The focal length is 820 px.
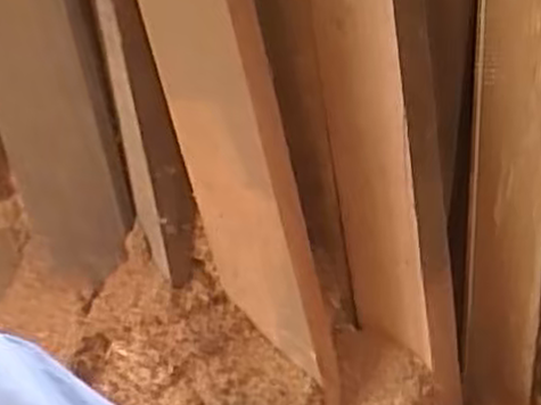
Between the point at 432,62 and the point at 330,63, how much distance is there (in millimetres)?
136

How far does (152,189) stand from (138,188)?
0.057 ft

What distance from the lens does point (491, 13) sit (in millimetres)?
877

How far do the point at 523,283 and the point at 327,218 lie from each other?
0.28 metres

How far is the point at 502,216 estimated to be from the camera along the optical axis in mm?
1009

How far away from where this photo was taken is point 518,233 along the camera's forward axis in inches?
39.49

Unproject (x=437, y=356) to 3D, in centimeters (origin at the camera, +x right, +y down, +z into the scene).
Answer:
(21.6, 19.9, 105.2)

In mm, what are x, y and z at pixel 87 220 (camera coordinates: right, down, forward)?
(-205, 19, 1024)

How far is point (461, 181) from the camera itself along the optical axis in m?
1.06

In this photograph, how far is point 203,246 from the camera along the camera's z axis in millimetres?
995

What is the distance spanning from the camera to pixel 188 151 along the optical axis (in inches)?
36.23

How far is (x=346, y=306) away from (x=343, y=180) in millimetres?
181

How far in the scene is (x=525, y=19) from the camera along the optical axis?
2.818ft

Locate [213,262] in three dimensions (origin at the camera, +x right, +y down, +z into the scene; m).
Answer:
(-0.061, 0.069, 1.001)

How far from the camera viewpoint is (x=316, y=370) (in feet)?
3.30

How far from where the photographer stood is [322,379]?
1.02 meters
